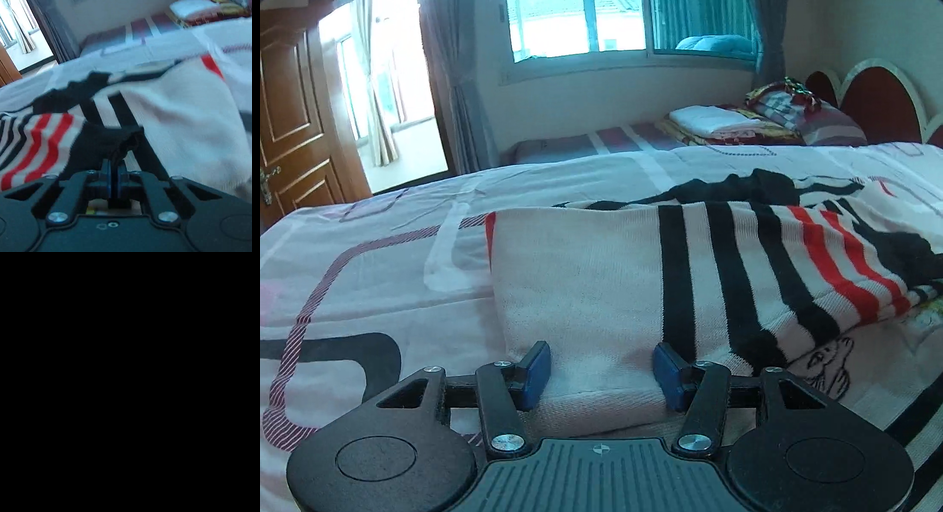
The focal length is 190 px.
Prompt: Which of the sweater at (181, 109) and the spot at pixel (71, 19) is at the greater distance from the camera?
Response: The spot at pixel (71, 19).

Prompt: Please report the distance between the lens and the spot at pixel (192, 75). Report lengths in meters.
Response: 0.232 meters.

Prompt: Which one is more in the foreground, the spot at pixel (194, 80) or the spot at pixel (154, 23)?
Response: The spot at pixel (194, 80).

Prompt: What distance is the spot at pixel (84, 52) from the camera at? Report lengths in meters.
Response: 1.340 meters.

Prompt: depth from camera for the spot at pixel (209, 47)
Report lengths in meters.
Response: 0.293 meters.

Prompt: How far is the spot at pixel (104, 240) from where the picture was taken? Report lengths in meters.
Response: 0.049 meters.

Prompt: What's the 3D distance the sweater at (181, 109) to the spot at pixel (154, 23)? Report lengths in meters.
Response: 1.472 meters.

